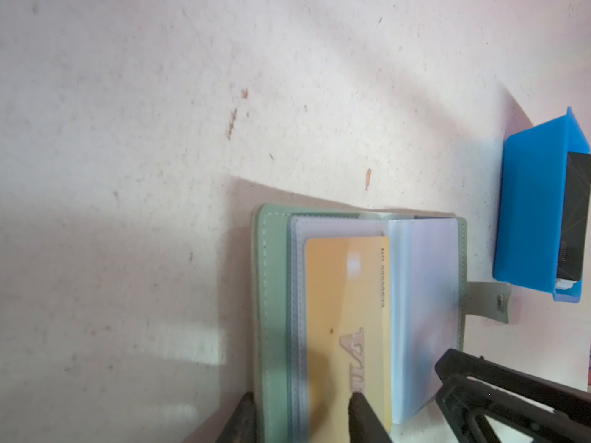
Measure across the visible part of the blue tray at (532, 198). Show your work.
Physical size ≈ 11.4 cm
Opposite edges: (536, 289), (548, 121)
Apparent size = √((548 − 536)² + (289 − 121)²) = 168 px
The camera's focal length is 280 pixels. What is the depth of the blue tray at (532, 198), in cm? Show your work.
Depth = focal length × physical size ÷ apparent size = 280 × 11.4 ÷ 168 = 19.0 cm
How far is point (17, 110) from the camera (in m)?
0.062
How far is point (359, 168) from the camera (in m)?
0.127
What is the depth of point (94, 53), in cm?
7.0
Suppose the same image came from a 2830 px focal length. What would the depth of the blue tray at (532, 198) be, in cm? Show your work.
Depth = focal length × physical size ÷ apparent size = 2830 × 11.4 ÷ 168 = 192.0 cm
